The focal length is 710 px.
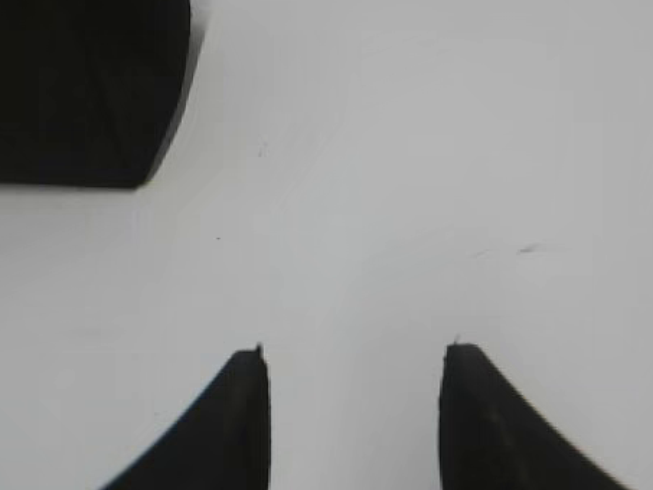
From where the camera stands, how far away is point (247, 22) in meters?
0.50

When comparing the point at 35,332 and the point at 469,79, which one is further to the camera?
the point at 469,79

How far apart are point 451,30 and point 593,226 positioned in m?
0.18

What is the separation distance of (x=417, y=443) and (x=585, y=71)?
0.28 m

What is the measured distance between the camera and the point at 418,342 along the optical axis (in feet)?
1.17

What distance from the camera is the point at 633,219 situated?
39.6cm

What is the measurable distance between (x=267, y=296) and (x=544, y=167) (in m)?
0.18

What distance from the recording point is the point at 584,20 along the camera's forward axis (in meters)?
0.49

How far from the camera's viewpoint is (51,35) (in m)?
0.35

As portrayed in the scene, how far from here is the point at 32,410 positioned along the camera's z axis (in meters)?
0.34

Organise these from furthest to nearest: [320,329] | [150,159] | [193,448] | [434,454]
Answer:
[150,159]
[320,329]
[434,454]
[193,448]

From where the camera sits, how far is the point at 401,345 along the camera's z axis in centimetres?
35.5

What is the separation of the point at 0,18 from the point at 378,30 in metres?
0.24

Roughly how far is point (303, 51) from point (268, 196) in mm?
127

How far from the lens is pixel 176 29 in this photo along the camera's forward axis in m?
0.45

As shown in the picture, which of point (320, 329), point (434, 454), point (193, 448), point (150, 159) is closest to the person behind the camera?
point (193, 448)

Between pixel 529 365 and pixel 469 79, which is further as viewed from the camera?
pixel 469 79

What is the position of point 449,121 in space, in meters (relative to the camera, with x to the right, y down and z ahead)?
(0.077, -0.078, 0.443)

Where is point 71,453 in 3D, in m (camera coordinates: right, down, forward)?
(-0.116, 0.095, 0.331)

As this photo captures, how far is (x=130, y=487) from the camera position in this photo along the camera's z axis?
78 mm

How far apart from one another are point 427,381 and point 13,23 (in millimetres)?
259

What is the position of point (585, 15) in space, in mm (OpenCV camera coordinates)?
(184, -163, 498)

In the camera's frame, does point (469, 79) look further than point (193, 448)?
Yes
